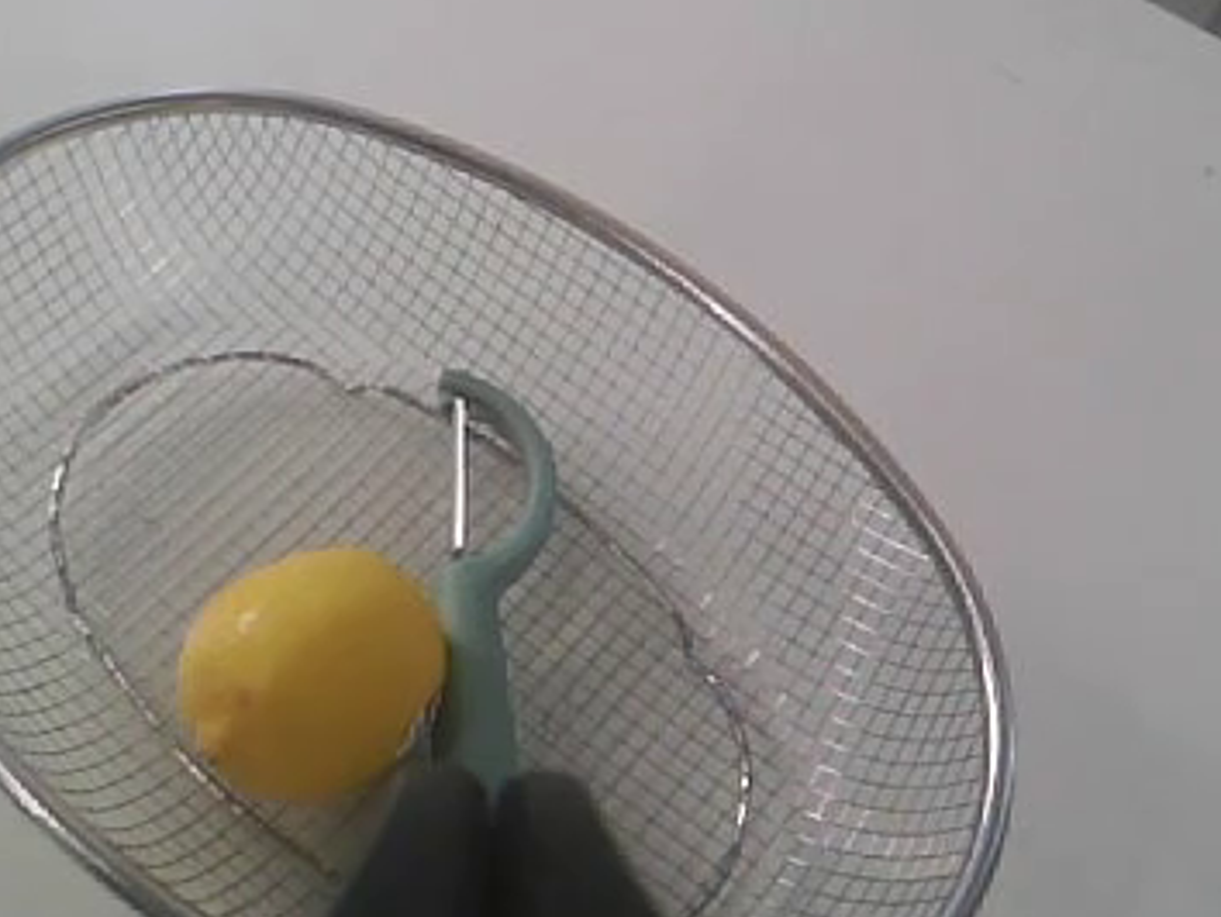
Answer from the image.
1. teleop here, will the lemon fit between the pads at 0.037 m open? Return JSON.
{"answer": false}
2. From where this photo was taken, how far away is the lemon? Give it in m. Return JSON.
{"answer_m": 0.390}
